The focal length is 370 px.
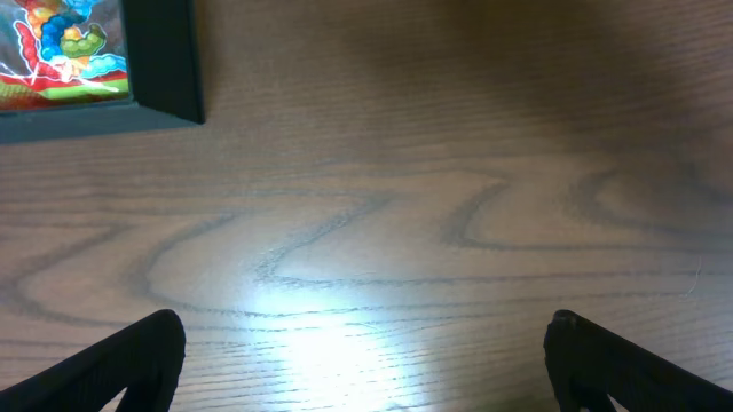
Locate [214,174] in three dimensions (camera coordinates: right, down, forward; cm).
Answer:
(-10.7, -2.2, 26.8)

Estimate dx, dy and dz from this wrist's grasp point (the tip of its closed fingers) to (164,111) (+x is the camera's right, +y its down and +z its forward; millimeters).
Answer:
(-114, -88, 118)

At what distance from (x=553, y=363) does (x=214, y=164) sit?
0.244 m

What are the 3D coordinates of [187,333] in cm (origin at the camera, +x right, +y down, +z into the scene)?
(-13.1, 9.7, 27.6)

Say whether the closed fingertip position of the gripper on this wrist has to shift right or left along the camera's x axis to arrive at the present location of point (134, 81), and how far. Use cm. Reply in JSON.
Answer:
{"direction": "left", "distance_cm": 11.6}

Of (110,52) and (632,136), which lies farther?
(632,136)

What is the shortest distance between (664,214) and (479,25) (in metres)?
0.193

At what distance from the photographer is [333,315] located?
275 mm

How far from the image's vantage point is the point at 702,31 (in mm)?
261

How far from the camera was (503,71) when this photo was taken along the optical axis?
0.864 feet

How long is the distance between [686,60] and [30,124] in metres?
0.431

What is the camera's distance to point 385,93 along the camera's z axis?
0.868 ft

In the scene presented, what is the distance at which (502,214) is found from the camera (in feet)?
0.885

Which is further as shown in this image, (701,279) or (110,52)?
(701,279)

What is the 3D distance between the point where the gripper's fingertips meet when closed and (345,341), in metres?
0.194

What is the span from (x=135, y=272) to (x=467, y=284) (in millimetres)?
245

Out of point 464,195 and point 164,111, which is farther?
point 464,195

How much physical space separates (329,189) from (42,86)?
0.563 ft

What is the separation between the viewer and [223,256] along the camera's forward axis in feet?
0.893

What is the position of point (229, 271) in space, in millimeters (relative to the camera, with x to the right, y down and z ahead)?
(-98, 50, 273)

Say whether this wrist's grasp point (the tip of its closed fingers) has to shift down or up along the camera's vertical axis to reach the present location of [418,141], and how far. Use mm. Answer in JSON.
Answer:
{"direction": "up", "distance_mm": 80}

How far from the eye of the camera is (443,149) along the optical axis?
0.267 metres

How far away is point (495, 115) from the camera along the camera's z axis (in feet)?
0.870

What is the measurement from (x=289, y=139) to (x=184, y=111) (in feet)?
0.227

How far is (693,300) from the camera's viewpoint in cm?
27.3
